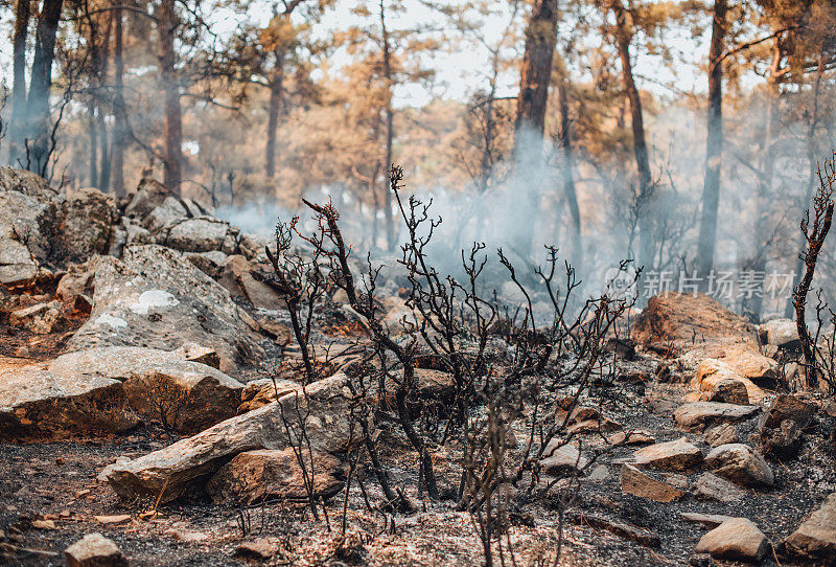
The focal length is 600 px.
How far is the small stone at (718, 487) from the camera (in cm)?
287.8
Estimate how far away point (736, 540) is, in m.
2.195
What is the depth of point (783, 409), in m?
3.283
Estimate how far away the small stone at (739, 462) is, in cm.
299.0
